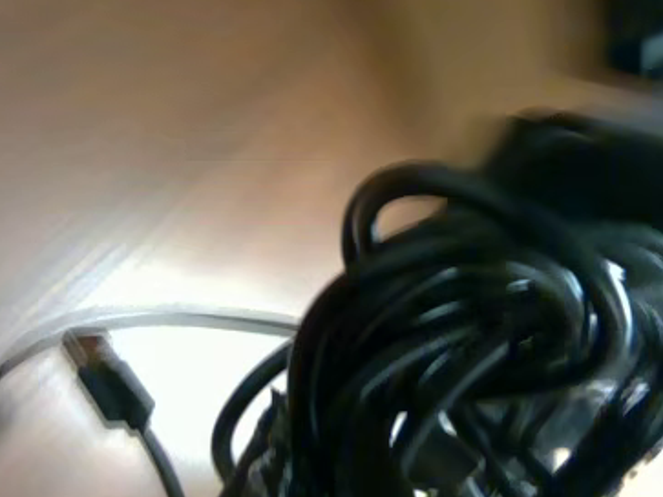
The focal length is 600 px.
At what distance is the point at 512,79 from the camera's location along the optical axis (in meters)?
0.789

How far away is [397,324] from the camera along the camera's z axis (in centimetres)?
9.8

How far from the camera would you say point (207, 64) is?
0.468m

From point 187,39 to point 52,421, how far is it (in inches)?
11.27

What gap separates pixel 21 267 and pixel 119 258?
6.6 centimetres

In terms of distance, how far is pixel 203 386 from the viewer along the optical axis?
1.424 ft

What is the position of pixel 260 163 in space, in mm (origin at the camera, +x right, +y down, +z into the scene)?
(-62, -75, 518)

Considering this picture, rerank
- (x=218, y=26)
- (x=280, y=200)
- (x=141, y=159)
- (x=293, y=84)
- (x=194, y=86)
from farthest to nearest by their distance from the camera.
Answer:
1. (x=293, y=84)
2. (x=280, y=200)
3. (x=218, y=26)
4. (x=194, y=86)
5. (x=141, y=159)

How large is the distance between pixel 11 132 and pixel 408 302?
0.300 meters

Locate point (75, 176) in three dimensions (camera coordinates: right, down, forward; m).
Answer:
(-0.154, -0.044, 0.354)

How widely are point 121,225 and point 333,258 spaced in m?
0.269

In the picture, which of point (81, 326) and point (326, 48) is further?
point (326, 48)

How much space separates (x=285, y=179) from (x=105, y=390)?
0.850ft

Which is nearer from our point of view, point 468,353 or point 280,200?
point 468,353

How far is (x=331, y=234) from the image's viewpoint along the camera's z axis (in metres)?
0.612

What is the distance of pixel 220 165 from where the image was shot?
1.545 feet

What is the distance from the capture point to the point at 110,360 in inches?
14.42

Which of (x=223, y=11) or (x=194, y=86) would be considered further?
(x=223, y=11)

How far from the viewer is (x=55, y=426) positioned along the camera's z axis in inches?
13.01

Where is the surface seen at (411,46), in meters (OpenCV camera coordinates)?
(0.111, -0.279, 0.808)

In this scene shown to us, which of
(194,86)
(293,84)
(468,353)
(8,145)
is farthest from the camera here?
(293,84)

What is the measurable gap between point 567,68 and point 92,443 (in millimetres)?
693

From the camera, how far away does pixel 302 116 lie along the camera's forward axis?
0.587 metres
